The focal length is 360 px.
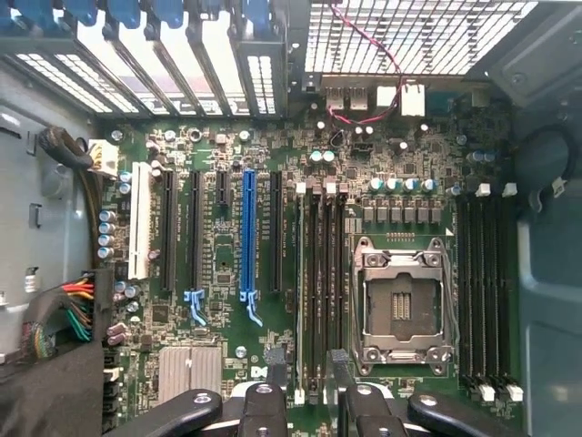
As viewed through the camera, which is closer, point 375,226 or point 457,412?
point 457,412

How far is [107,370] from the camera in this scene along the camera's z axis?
0.865 ft

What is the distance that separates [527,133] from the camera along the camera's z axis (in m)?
0.264

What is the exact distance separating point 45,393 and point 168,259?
10.8 centimetres

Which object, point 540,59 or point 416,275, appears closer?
point 540,59

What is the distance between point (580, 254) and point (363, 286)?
0.458ft

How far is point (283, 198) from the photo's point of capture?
0.913 ft

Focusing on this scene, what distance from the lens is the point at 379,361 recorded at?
0.874ft

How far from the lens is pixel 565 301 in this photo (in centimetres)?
23.2

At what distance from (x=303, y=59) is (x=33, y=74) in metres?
0.161

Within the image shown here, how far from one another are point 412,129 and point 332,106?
6.8 cm

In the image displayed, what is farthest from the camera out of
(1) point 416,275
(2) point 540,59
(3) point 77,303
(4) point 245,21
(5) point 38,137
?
(1) point 416,275

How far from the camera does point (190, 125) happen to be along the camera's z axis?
11.16 inches

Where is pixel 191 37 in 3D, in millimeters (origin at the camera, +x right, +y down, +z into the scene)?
(-49, -91, 175)

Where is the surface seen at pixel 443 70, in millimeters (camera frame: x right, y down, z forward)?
(105, -104, 244)

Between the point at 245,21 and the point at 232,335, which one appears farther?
the point at 232,335

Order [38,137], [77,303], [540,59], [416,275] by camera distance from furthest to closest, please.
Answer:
[416,275] → [77,303] → [38,137] → [540,59]

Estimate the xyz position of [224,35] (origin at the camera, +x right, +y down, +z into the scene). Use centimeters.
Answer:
(-3.3, -9.2, 17.6)

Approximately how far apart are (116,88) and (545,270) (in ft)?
1.051

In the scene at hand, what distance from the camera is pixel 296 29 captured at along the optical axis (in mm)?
195

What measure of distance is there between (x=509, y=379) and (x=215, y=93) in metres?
0.294

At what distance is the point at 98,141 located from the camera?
10.15 inches

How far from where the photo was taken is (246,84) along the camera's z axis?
221mm
